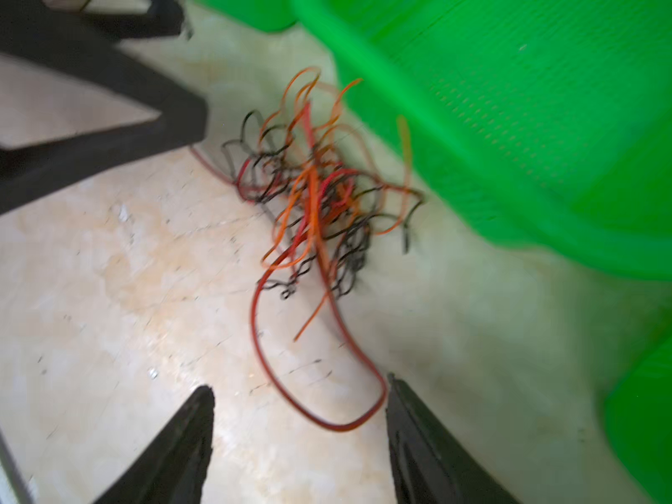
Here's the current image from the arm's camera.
Fingers up or down in cam image for the green basket at column 545, row 95: Up.
L/R offset to the green basket at column 545, row 95: Right by 20.2 centimetres.
TCP to the green basket at column 545, row 95 along tool axis: 19.9 centimetres.
